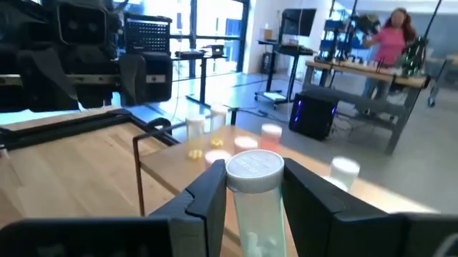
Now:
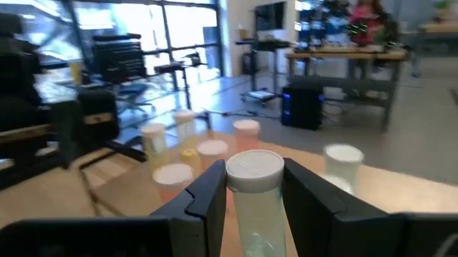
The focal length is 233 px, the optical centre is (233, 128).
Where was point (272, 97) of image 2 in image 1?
[284, 101]
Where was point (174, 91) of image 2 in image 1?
[190, 77]
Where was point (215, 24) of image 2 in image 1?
[239, 18]
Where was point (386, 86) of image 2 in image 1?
[399, 111]
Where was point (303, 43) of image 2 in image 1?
[324, 53]
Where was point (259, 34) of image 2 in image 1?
[283, 37]
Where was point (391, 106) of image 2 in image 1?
[401, 131]
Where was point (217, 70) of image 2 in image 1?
[235, 64]
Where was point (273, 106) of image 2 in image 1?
[283, 109]
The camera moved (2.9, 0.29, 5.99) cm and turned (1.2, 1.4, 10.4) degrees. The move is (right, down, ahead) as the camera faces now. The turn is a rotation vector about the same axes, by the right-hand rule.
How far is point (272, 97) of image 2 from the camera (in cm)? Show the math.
Same point in image 1: (284, 101)
Lens distortion: small
Without the rotation = (284, 101) rotated by (-1.2, -1.4, -10.4) degrees = (273, 98)
Parallax in x = 273 - 272 = 1 px, too small to triangulate
Depth by eye ≈ 351.6 cm
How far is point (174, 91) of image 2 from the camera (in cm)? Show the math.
Same point in image 1: (190, 77)
Lens distortion: small
Without the rotation = (190, 77) rotated by (-1.2, -1.4, -10.4) degrees = (176, 91)
Parallax in x = 176 - 174 = 2 px, too small to triangulate
Depth by eye ≈ 414.0 cm
